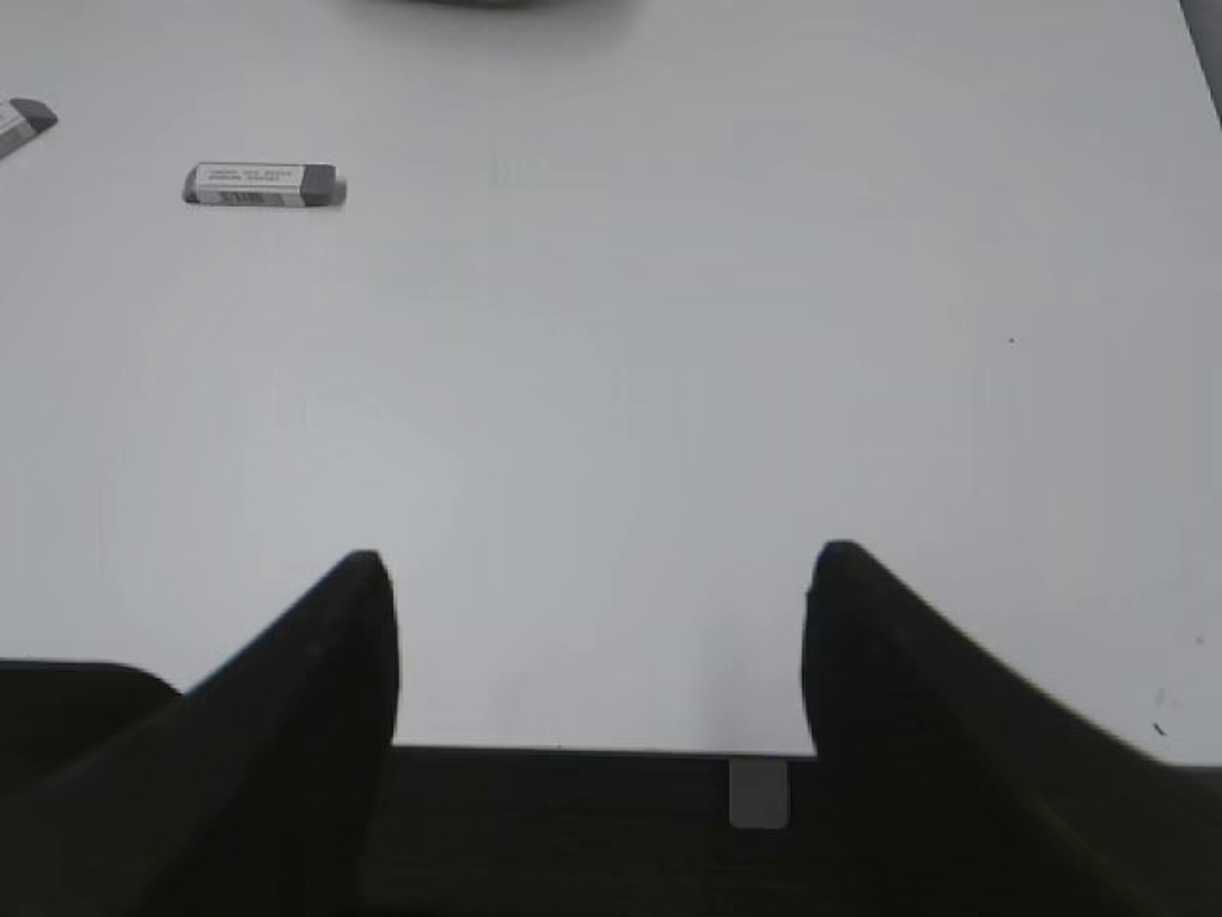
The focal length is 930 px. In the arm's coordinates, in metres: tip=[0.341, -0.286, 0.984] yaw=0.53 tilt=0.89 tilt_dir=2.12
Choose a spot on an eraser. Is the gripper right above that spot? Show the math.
Eraser: at (214, 182)
Where the gripper would land: (612, 782)
Error right in the image: about -0.160 m
Error up in the image: about 0.234 m
Image right, in the arm's axes = (cos(yaw), sin(yaw)) = (cos(0.53), sin(0.53)) = (0.863, 0.506)
Image up, in the arm's axes = (-sin(yaw), cos(yaw)) = (-0.506, 0.863)
Move = error right * image right + error up * image up = -0.160 * (0.863, 0.506) + 0.234 * (-0.506, 0.863) = (-0.256, 0.121) m
Target = tip + move = (0.341, -0.286) + (-0.256, 0.121) = (0.085, -0.165) m
Length of the move = sqrt((-0.256)^2 + 0.121^2) = 0.283 m
Lined up (within 0.02 m)? 0.283 >= 0.02, so no
